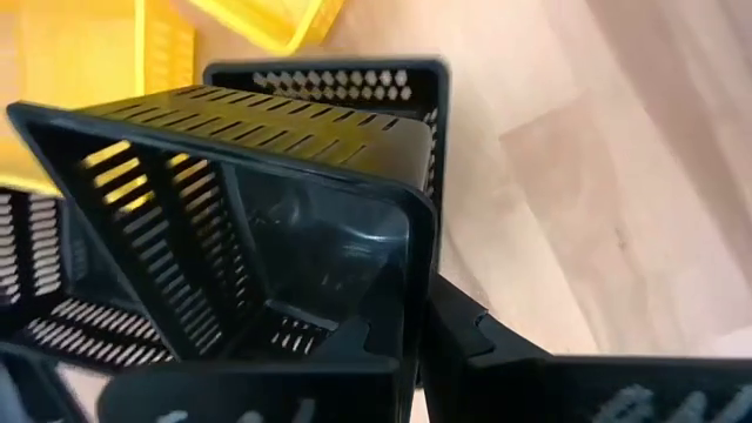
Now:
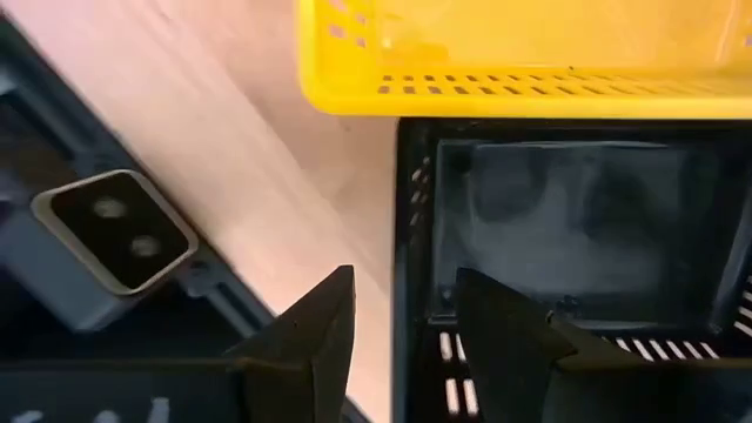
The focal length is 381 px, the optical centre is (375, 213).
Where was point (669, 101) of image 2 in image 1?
[48, 181]
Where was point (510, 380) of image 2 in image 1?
on the gripper
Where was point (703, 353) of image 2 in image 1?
[197, 330]
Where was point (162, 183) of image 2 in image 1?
out of view
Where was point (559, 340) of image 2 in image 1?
on the gripper
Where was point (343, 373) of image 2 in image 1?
on the gripper
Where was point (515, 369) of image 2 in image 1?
on the gripper
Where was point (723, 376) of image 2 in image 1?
on the gripper
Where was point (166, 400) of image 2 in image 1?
on the gripper
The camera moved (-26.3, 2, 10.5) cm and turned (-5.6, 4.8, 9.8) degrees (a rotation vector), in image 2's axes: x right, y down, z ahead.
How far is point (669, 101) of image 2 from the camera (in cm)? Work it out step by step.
Match in image 1: (48, 181)
Lens distortion: small
Corrected for the turn = (48, 181) rotated by (5.6, -4.8, -9.8) degrees = (-18, 203)
Disparity in x = -18 - 669 = -687 px
Pixels from centre = -18 - 375 = -393 px
Depth = (focal length * move right - pixels from centre * move ahead) / disparity = (381 * (-26.3) - (-393) * 10.5) / (-687) = (-10020.3 - (-4126.5)) / (-687) = -5893.8 / (-687) = 8.6 cm
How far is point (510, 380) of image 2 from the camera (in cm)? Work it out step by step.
Match in image 1: it moves with the camera, so can't triangulate
Depth by eye ≈ 7.4 cm
